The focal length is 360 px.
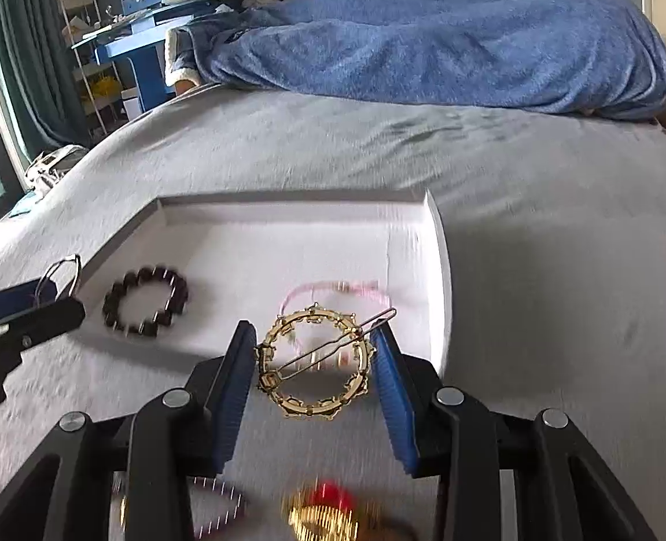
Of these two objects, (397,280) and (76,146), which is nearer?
(397,280)

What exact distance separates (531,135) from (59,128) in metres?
2.118

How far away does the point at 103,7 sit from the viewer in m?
1.342

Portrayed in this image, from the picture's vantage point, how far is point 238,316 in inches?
10.18

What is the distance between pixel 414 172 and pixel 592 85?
537 millimetres

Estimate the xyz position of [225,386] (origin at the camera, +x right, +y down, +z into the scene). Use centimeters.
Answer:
(-2.7, 3.0, 8.4)

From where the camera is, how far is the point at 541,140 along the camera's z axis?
1.609 ft

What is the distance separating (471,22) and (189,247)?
2.748 feet

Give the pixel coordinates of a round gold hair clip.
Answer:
(315, 407)

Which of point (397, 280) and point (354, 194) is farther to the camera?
point (354, 194)

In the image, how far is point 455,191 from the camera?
37.7cm

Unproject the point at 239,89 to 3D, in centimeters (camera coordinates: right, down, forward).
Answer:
(-25.2, -49.5, 86.4)

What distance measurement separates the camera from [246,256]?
0.315 meters

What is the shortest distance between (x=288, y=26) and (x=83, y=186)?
71.2 cm

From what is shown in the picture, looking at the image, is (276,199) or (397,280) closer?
(397,280)

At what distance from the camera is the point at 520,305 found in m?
0.241

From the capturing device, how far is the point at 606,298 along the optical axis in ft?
0.753

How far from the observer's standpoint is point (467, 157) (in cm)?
44.3
